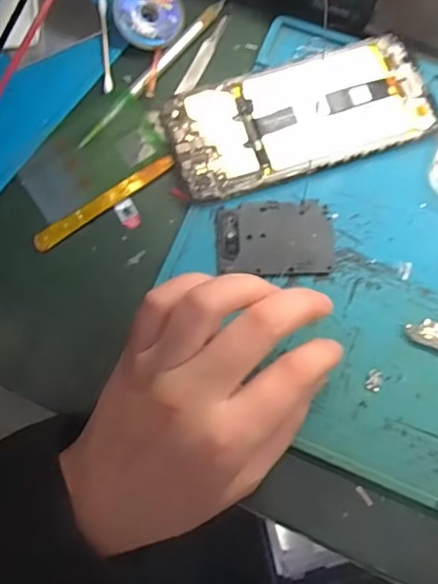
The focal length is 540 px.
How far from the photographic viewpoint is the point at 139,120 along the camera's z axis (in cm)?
32.8

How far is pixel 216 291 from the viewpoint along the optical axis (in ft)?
0.782

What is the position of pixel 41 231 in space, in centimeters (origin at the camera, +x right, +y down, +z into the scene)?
(-10.5, -3.7, 31.4)

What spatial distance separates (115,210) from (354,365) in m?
0.162

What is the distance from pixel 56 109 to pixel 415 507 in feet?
0.995

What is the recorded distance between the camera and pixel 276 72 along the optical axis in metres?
0.326

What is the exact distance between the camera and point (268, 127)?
32.0 centimetres

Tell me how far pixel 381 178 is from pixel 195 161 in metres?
0.112

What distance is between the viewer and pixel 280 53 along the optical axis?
337mm

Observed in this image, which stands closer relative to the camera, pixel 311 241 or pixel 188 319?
pixel 188 319

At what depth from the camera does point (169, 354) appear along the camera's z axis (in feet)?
0.802

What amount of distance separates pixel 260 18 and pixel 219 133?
0.096 metres

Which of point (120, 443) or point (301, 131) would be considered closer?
point (120, 443)

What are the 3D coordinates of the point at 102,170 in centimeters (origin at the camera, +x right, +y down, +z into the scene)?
(-7.2, -7.6, 32.3)

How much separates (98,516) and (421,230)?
23.2cm

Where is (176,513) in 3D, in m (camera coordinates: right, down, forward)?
(-0.020, 0.099, 0.260)

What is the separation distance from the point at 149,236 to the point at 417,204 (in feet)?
0.528

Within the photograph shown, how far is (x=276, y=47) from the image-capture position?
1.112 ft

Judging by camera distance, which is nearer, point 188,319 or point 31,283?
point 188,319

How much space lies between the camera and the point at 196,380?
0.238 metres

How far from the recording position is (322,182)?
1.056 feet
